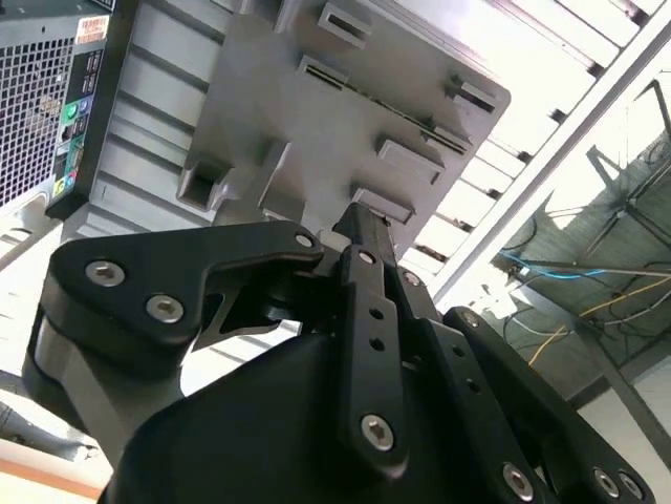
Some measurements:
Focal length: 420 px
Point (x=131, y=357) is how far from the camera? Measure in m. Format: JSON
Answer:
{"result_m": 0.070}
Depth estimate for point (x=87, y=382), please. Measure in m. Format: JSON
Answer:
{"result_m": 0.071}
How far off is point (x=237, y=171) from whoever took this picture? Measure in m. Format: JSON
Answer:
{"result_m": 0.363}
So how far away from us is point (x=519, y=248) in this picture? Measure in m. Format: JSON
Answer:
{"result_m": 1.338}
Which lies at the greater depth: point (x=286, y=312) or point (x=464, y=102)? Format: JSON
Answer:
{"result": "point (x=464, y=102)"}
depth of point (x=277, y=66)
Measure in m. Format: JSON
Answer:
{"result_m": 0.317}
If I drew a straight line from point (x=87, y=382) to point (x=131, y=357), how long would it be? Measure in m. Format: JSON
Answer:
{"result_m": 0.009}
